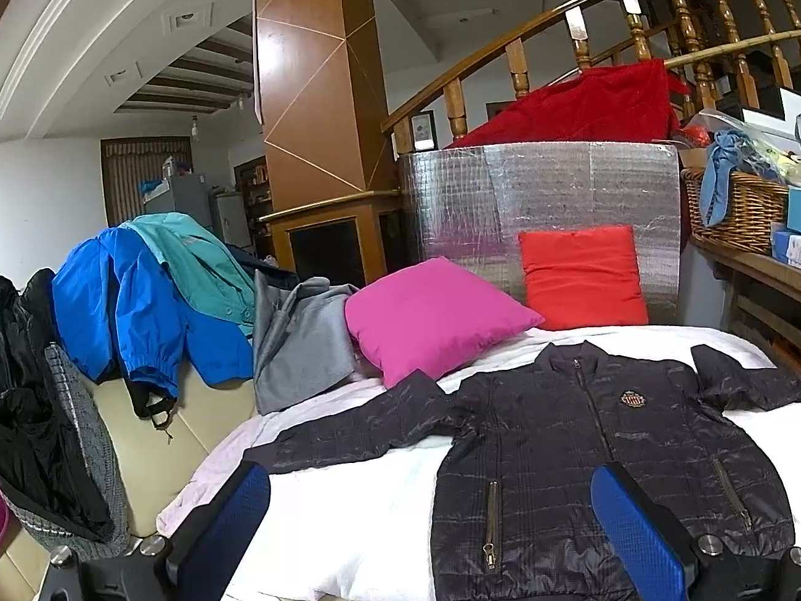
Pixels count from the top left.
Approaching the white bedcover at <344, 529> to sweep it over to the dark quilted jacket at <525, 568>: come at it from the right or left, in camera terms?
left
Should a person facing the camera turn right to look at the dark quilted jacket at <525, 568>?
no
